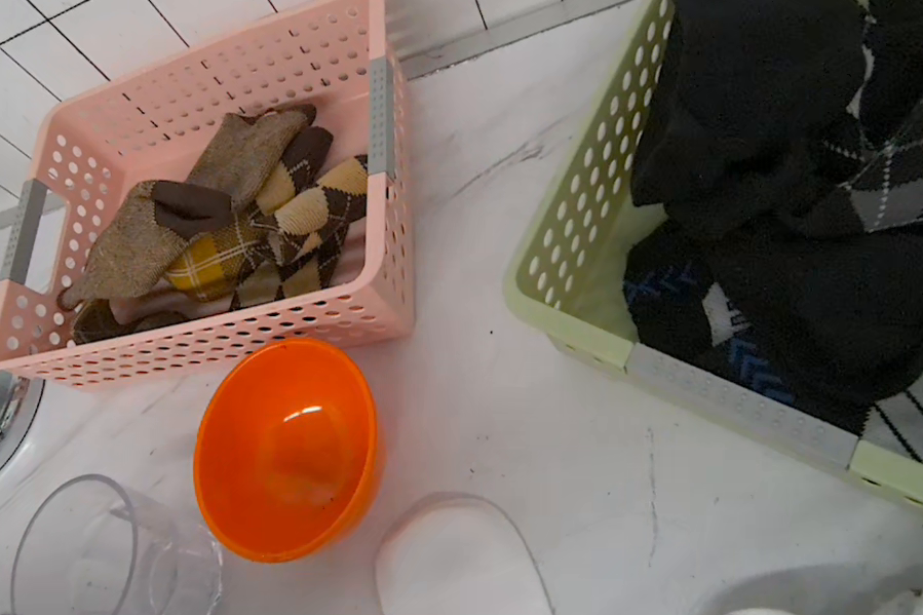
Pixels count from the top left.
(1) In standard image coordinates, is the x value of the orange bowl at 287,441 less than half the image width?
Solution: yes
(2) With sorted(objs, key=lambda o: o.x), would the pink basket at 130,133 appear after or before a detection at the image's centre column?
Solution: before
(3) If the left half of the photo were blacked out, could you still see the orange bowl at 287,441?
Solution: no
